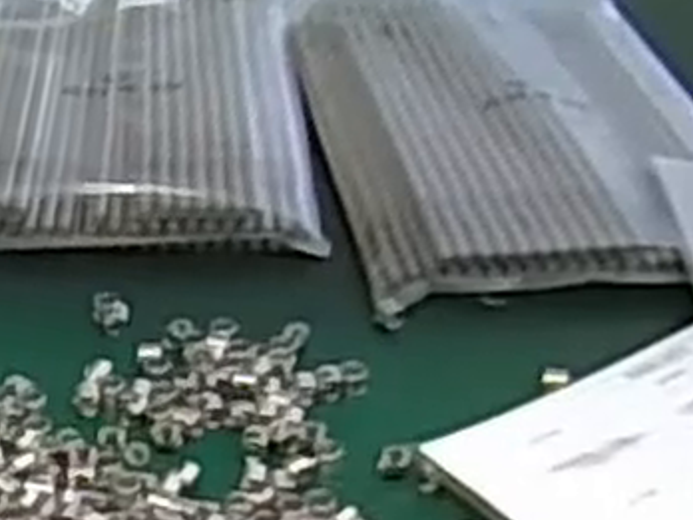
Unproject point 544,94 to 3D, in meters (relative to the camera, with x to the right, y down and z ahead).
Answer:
(0.093, -0.080, 0.797)

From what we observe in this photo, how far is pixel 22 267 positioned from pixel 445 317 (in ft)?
0.586

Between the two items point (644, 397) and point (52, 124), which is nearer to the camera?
point (644, 397)

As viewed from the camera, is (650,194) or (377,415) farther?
(650,194)

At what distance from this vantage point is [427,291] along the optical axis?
0.672 m

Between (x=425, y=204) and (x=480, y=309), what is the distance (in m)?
0.060

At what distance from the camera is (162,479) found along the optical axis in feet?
1.815

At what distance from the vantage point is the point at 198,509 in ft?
1.747

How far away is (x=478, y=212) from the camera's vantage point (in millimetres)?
706

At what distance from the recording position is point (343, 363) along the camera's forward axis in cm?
62.2

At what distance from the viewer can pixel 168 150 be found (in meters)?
0.749

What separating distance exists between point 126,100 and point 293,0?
0.153 meters

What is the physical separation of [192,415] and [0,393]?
0.238 feet

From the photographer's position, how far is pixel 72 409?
586mm

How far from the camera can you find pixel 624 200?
72.1 centimetres

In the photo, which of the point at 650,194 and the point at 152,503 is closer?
the point at 152,503

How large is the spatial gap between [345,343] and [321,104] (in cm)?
18.2

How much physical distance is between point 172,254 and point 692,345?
0.213 metres

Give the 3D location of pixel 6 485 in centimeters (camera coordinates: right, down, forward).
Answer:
(-11.7, 7.8, 54.1)

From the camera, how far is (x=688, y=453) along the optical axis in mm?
570

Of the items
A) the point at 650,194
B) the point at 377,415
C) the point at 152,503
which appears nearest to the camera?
the point at 152,503

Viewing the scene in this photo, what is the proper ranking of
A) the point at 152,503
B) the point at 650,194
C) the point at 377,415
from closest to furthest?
the point at 152,503, the point at 377,415, the point at 650,194

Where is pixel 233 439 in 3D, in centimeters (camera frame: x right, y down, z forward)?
(-4.1, 6.5, 57.9)
